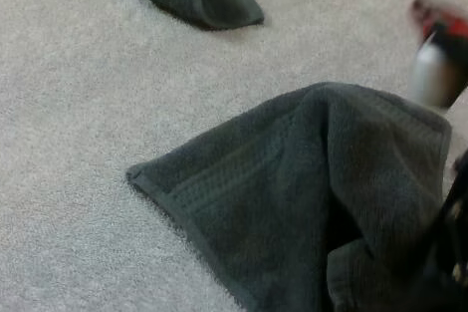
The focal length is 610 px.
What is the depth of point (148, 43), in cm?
52.1
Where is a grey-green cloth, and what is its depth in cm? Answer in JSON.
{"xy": [217, 3], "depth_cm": 54.3}
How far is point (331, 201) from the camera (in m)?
0.41
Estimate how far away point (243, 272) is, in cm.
41.3
